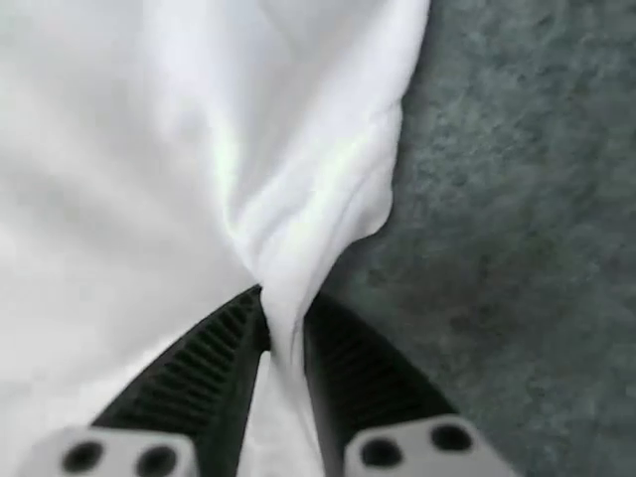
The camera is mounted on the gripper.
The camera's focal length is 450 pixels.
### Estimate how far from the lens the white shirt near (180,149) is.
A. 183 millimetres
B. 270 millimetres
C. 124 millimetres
C.

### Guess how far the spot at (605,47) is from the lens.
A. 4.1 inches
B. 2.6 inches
A.

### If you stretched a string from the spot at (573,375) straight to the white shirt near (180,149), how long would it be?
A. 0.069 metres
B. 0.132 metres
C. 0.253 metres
B.

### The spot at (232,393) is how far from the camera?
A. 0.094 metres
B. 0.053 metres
A.

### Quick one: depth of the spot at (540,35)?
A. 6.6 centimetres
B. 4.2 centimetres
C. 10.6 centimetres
C.

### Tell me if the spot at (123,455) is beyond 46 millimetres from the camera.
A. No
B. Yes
B.

